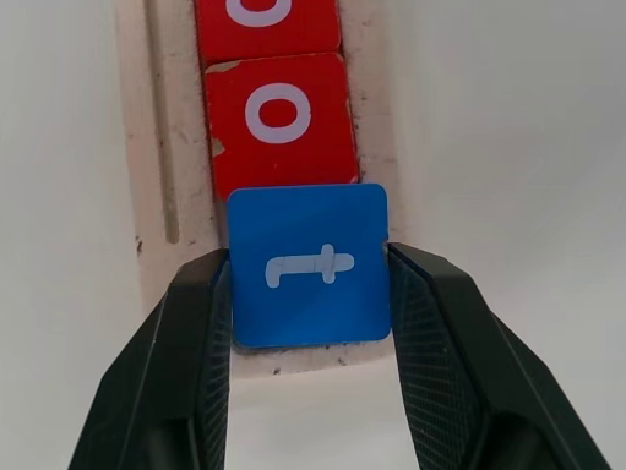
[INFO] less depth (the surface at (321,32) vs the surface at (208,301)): the surface at (208,301)
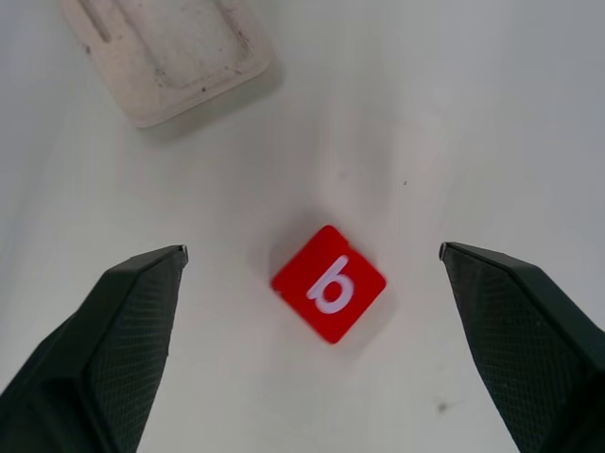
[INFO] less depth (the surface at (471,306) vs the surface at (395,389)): the surface at (471,306)
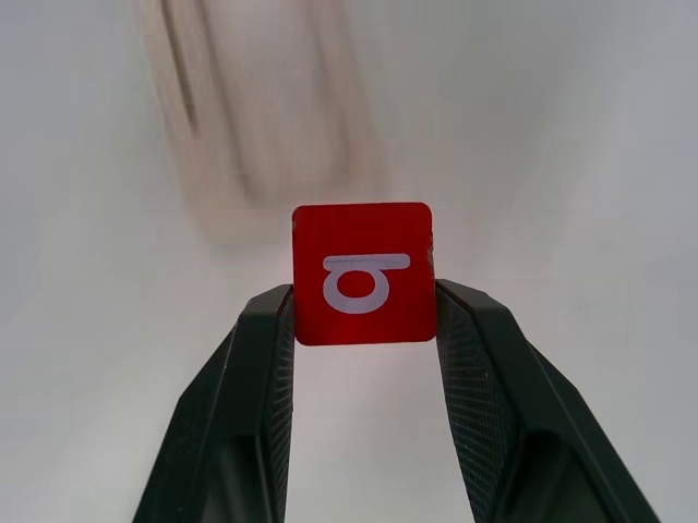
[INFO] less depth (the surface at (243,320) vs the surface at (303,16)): the surface at (243,320)
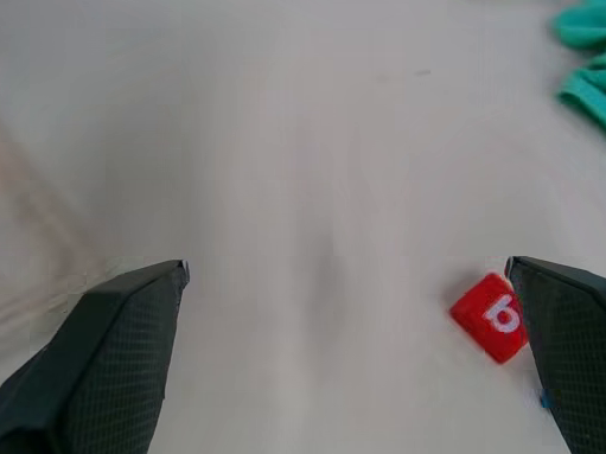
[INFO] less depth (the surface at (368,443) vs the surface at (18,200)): the surface at (368,443)
